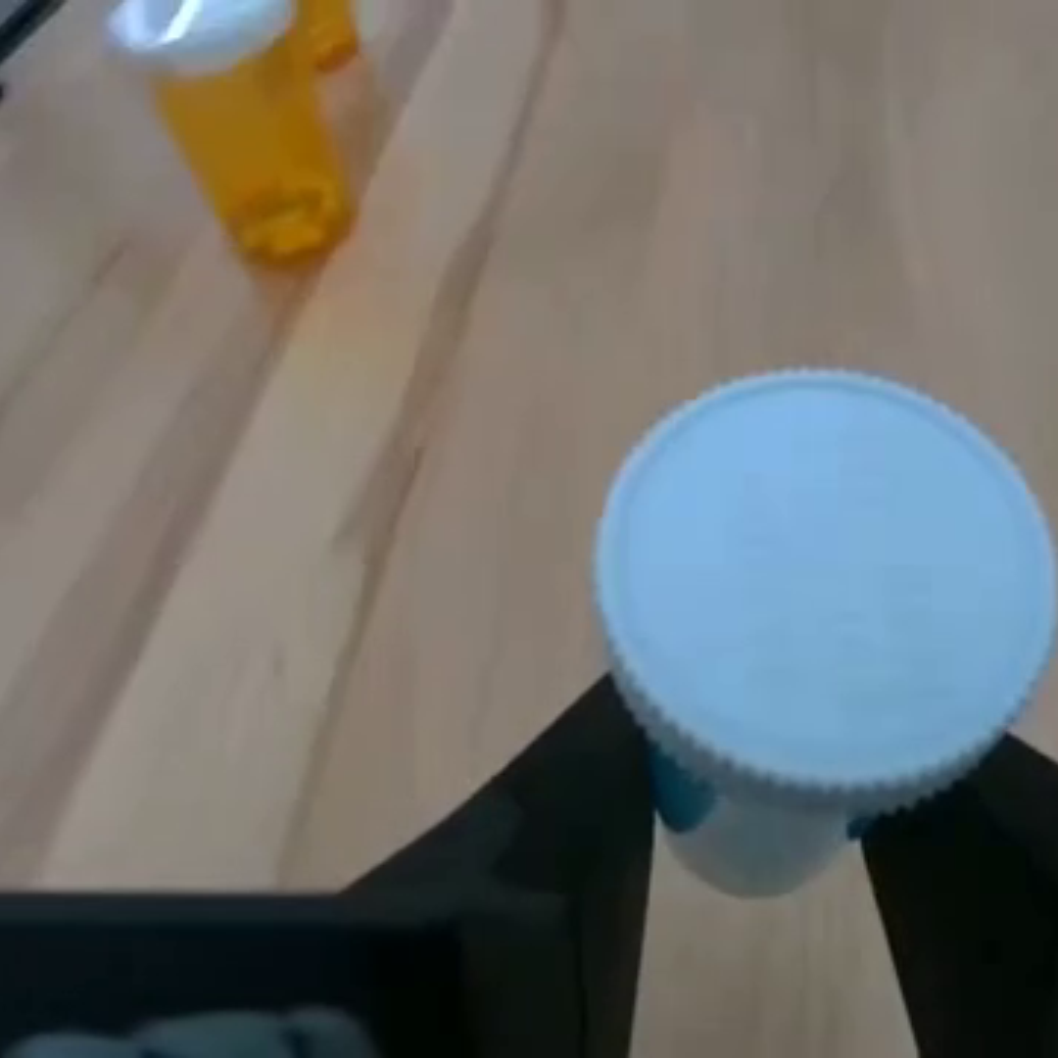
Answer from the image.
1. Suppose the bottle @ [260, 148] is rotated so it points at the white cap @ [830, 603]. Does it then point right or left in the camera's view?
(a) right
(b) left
(a)
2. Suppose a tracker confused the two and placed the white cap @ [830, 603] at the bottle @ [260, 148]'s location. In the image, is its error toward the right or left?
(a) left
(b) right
(a)
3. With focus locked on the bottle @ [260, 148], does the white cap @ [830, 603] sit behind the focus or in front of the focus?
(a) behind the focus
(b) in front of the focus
(b)
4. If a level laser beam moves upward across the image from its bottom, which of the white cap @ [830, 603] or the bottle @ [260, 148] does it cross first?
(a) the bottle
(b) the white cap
(b)
